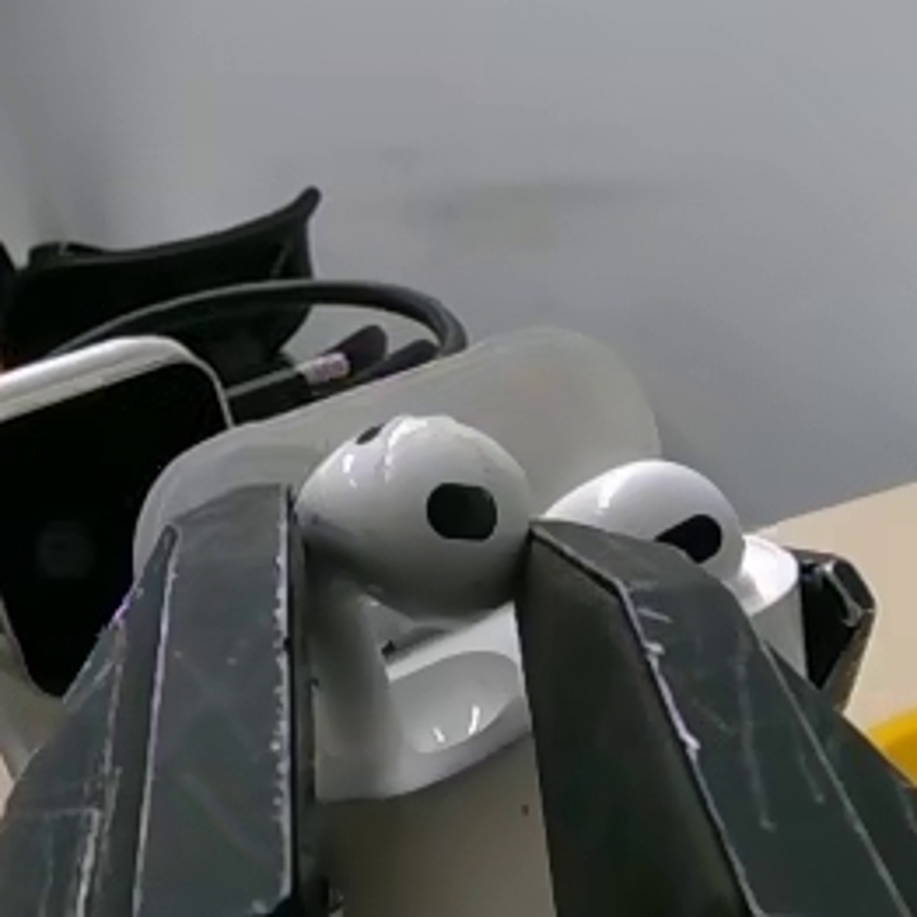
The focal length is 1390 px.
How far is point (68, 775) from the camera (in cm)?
6.6
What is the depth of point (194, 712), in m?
0.068
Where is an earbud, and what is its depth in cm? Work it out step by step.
Pixel: (659, 502)
Edges: (588, 482), (743, 537)
Apparent span = sqrt((743 - 588)^2 + (537 - 482)^2) = 164 px
Actual span: about 1.5 cm
Distance from the camera = focal length * actual span / apparent span = 1390 * 1.5 / 164 = 12.7 cm
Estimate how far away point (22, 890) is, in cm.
6.1
